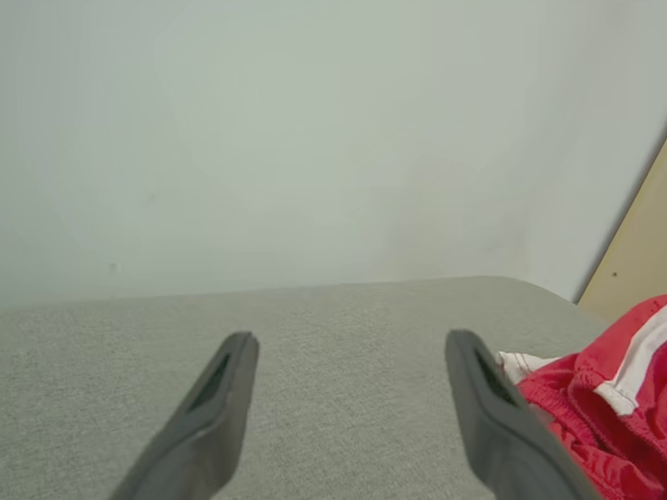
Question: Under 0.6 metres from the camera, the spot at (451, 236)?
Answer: Nope.

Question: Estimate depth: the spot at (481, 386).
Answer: It's roughly 0.083 metres from the lens.

